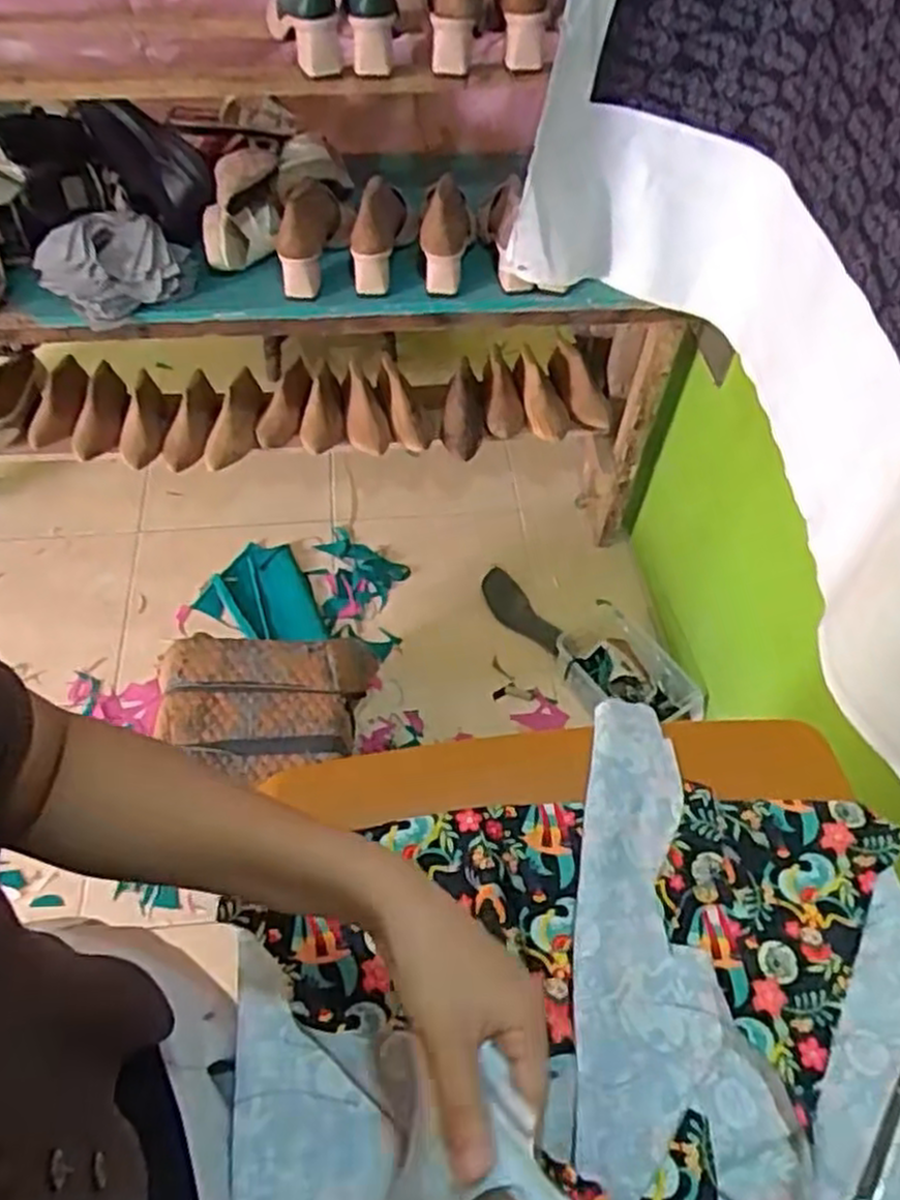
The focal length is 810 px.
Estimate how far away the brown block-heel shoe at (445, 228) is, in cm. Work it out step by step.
Edge pixels: (446, 174), (446, 297)
Physical span across the line of sight ≈ 17.4 cm
Apparent span = 297 − 174 = 123 px
Distance from the camera = focal length × physical span / apparent span = 810 × 17.4 / 123 = 114.6 cm
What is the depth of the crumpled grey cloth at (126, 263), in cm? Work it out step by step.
Edge pixels: (41, 287), (163, 233)
Physical span across the line of sight ≈ 18.6 cm
Apparent span = √((163 − 41)² + (287 − 233)²) = 133 px
Distance from the camera = focal length × physical span / apparent span = 810 × 18.6 / 133 = 113.3 cm
